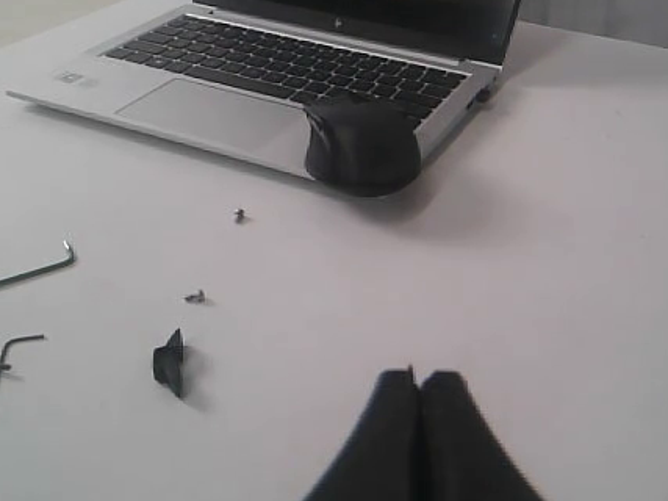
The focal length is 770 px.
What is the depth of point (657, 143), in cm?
54.7
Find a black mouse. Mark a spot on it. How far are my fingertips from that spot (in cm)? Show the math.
Where the fingertips would meet: at (421, 425), depth: about 12.0 cm
Black mouse: at (362, 154), depth: about 44.0 cm
Forward = object depth - fingertip depth = 44.0 - 12.0 = 32.0 cm
Right of the fingertips: about -2.9 cm
Down from the fingertips: about -7.0 cm
Distance = sqrt(forward^2 + right^2 + down^2) = sqrt(32.0^2 + (-2.9)^2 + (-7.0)^2) = 32.9 cm
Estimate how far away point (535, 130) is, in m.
0.56
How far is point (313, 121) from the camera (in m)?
0.46
